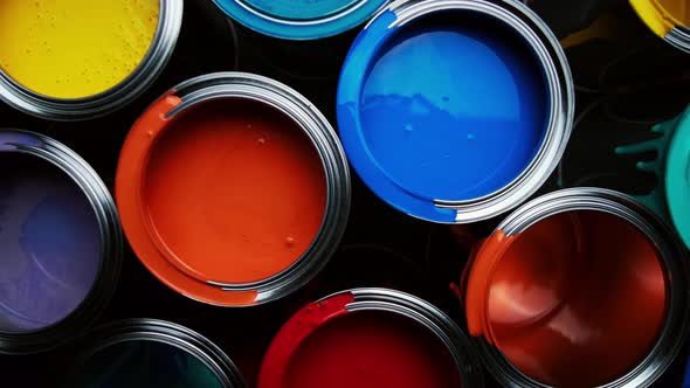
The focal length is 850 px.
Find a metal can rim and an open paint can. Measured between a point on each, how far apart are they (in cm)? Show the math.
Metal can rim: at (329, 165), depth ≈ 59.9 cm
Open paint can: at (233, 189), depth ≈ 62.1 cm
Offset across the image ≈ 7.3 cm
Depth offset = 62.1 - 59.9 = 2.2 cm
Straight-line distance = √(offset across the image² + depth offset²) = √(7.3² + 2.2²) = 7.6 cm
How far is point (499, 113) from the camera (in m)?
0.611
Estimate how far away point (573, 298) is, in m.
0.695
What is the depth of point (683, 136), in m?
0.614
